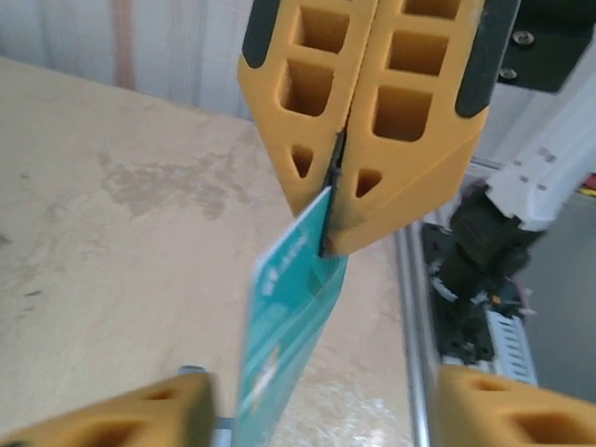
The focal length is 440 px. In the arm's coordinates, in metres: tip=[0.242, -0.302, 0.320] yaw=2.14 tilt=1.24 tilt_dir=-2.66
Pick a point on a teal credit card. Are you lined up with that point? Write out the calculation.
Teal credit card: at (293, 343)
Where the gripper would land, going straight down: below the picture
Offset right in the picture ≈ -0.008 m
Offset up in the picture ≈ 0.005 m
Picture right, in the arm's axes = (cos(yaw), sin(yaw)) = (cos(2.14), sin(2.14)) = (-0.539, 0.842)
Picture up, in the arm's axes = (-sin(yaw), cos(yaw)) = (-0.842, -0.539)
Move = offset right · picture right + offset up · picture up = -0.008 · (-0.539, 0.842) + 0.005 · (-0.842, -0.539) = (0.000, -0.009) m
New position = tip + move = (0.242, -0.302) + (0.000, -0.009) = (0.242, -0.311) m
Distance to move = √(0.000² + (-0.009)²) = 0.009 m
Lined up (within 0.02 m)? 0.009 < 0.02, so yes
